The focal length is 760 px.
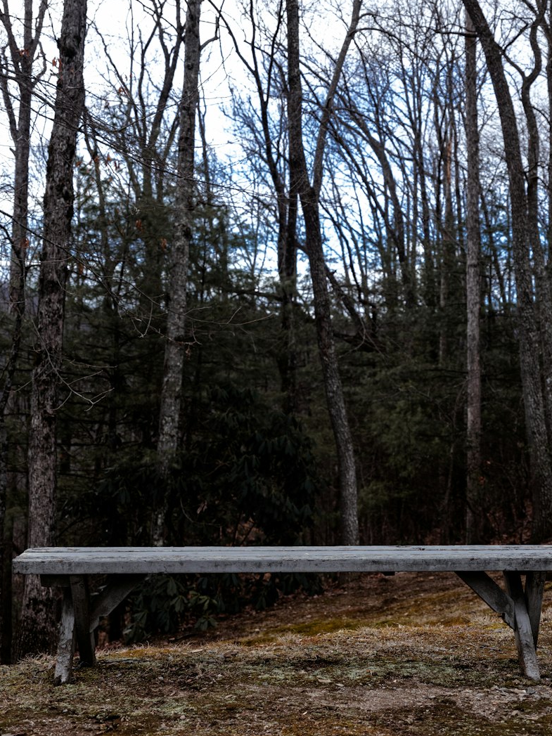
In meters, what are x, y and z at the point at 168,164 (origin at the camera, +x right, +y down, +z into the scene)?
(-0.71, -1.35, 5.06)

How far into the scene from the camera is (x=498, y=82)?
367 inches

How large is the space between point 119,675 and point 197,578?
574 centimetres

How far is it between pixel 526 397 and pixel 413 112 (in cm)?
1548

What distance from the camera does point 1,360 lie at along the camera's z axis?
10327mm

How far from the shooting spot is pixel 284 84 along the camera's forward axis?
18583mm

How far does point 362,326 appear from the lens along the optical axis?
39.2ft

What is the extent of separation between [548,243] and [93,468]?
1072 centimetres

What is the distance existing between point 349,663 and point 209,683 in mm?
878

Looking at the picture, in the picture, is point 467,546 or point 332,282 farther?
point 332,282

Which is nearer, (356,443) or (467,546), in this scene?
(467,546)

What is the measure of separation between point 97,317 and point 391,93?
17.0 metres

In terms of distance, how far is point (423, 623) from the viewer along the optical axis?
6.51 meters

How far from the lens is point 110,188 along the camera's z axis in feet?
32.0

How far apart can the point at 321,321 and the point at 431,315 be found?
3.24 m

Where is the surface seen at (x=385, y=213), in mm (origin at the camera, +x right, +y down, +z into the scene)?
(3325, -4684, 22891)

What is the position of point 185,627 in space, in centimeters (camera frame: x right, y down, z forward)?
(-110, 316, 926)

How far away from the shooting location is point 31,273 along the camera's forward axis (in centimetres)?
865

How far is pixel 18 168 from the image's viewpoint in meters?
13.6

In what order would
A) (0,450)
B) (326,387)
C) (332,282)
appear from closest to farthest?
(0,450), (326,387), (332,282)

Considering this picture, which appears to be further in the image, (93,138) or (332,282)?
(332,282)

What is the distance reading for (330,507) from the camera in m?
15.8

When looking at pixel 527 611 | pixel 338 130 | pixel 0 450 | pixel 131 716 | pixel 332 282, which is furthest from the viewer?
pixel 338 130
